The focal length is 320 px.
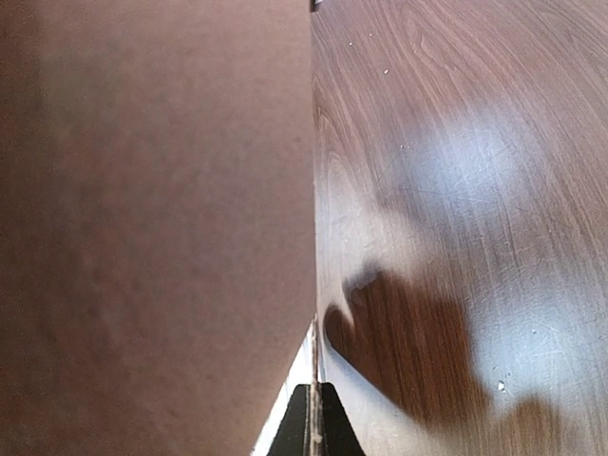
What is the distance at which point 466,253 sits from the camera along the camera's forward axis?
280 mm

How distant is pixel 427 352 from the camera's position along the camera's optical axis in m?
0.269

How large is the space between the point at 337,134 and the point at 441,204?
176mm

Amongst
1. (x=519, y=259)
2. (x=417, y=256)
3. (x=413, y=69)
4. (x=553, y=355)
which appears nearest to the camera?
(x=553, y=355)

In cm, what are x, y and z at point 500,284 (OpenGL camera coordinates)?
(17.2, -5.3, -25.2)

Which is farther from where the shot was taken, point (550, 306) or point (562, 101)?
point (562, 101)

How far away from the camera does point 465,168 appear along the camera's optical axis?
12.01 inches

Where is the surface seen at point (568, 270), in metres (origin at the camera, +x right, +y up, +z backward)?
(0.229, -0.039, -0.218)

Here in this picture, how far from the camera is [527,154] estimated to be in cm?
27.0

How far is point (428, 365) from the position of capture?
0.263 metres

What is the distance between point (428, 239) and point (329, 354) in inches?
6.20

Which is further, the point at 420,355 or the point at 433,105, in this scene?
the point at 433,105

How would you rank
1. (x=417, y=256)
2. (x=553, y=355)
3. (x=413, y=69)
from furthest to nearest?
1. (x=413, y=69)
2. (x=417, y=256)
3. (x=553, y=355)

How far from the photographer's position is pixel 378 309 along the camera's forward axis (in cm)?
31.1

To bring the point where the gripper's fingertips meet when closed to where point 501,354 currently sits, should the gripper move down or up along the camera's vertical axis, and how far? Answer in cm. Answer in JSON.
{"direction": "down", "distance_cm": 5.7}

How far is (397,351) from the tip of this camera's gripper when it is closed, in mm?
219

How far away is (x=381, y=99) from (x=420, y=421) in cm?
37.9

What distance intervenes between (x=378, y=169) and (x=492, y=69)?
0.645ft

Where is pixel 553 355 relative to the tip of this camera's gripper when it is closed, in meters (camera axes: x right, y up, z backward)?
(0.205, -0.055, -0.111)

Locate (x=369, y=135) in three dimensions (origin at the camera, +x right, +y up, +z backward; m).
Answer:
(0.075, 0.113, -0.388)

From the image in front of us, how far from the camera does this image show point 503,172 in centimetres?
28.1

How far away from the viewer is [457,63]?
349 millimetres

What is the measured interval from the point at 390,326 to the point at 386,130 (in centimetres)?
22.9

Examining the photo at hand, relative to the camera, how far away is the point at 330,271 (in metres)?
0.356

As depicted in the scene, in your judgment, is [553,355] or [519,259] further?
[519,259]

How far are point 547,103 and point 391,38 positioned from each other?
257mm
